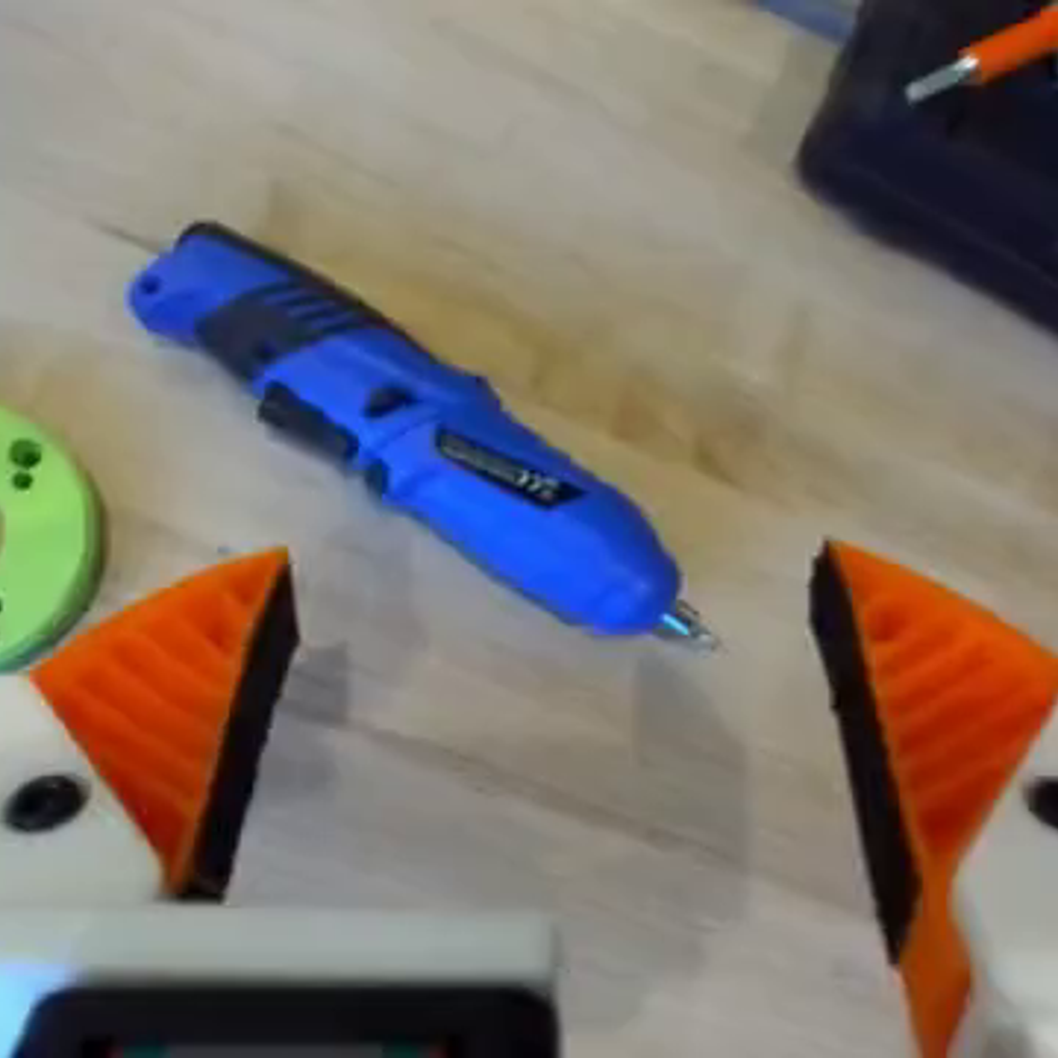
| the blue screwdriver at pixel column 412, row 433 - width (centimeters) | 5.4 |
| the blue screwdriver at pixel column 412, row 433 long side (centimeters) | 22.0 |
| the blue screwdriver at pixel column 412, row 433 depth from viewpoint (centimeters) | 34.7 |
